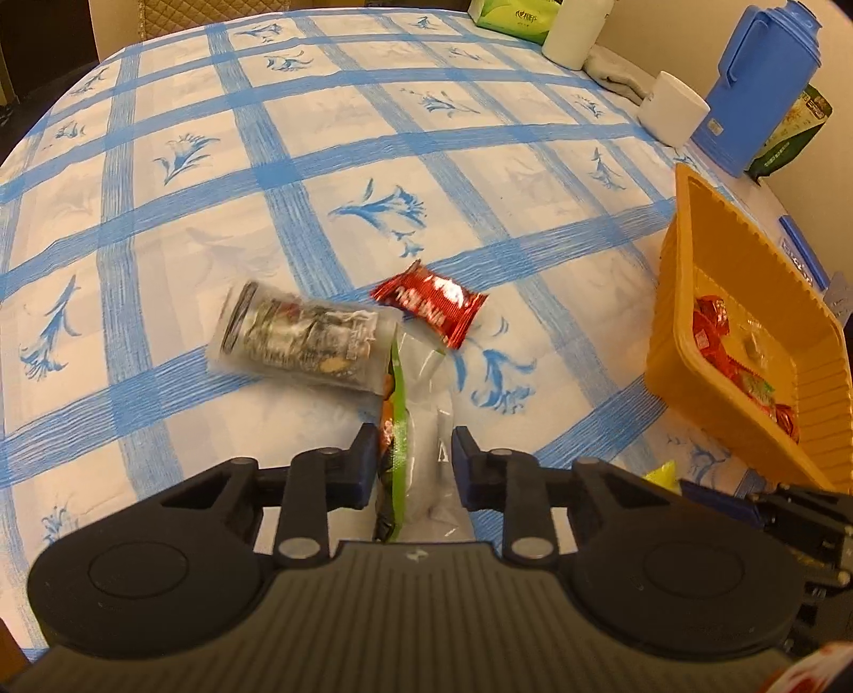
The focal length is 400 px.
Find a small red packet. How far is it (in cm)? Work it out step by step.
Pixel: (421, 292)
Opposite edges: (389, 278), (470, 322)
Size in the image = √((470 − 389)² + (322 − 278)²) = 92 px
Real size ≈ 4.9 cm
Depth = focal length × real size / size in the image = 400 × 4.9 / 92 = 21.3 cm
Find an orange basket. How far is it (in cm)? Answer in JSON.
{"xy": [715, 251], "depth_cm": 27.0}
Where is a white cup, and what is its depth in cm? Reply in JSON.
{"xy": [673, 109], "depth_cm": 36.3}
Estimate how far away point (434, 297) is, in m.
0.20
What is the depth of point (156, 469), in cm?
14.3
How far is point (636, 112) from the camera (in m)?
0.44
